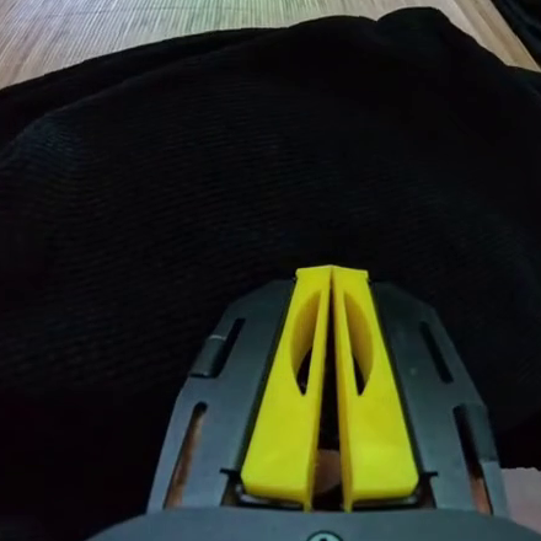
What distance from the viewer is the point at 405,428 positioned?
6.8 cm

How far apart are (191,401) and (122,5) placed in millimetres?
408

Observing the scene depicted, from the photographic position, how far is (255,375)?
8.4 cm

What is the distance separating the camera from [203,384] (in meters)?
0.082

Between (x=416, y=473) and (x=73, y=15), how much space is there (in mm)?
453

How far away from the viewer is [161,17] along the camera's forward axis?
0.968ft

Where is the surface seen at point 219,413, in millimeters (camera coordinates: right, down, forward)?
(-12, 32, 75)

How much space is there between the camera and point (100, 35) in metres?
0.274

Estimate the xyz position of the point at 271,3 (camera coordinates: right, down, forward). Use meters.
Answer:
(-0.010, -0.305, 0.334)

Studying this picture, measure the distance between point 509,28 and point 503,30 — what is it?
4.3 centimetres

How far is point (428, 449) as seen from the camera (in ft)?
0.204

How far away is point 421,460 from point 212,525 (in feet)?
0.141

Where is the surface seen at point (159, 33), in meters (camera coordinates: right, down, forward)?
(-0.114, -0.224, 0.285)

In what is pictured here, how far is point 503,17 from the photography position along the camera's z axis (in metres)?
0.513

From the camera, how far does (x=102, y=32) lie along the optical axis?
0.905 ft

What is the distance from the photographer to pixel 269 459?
65mm
